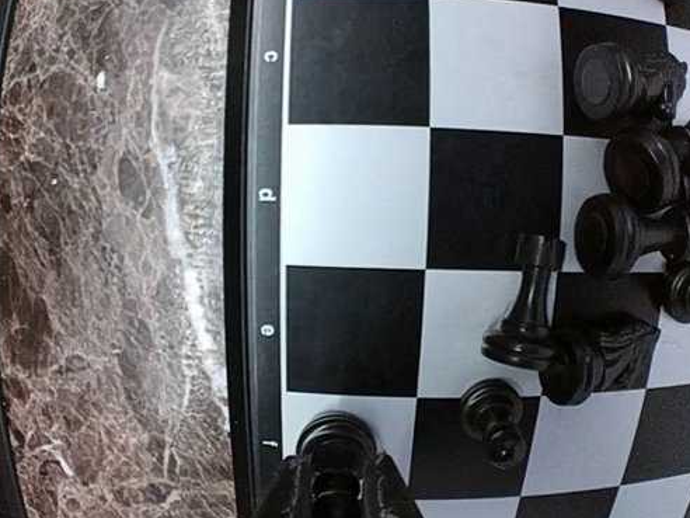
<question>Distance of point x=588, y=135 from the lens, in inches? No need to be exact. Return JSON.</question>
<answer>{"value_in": 4}</answer>
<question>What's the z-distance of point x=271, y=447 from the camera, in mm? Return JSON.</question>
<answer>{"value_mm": 117}</answer>
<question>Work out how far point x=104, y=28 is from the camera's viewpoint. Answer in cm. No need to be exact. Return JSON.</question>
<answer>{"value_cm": 12}</answer>
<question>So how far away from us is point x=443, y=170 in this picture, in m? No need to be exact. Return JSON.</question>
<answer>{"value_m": 0.10}</answer>
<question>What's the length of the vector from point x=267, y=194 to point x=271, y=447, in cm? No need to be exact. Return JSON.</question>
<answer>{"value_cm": 6}</answer>
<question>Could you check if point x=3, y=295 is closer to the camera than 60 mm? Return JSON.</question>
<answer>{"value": false}</answer>
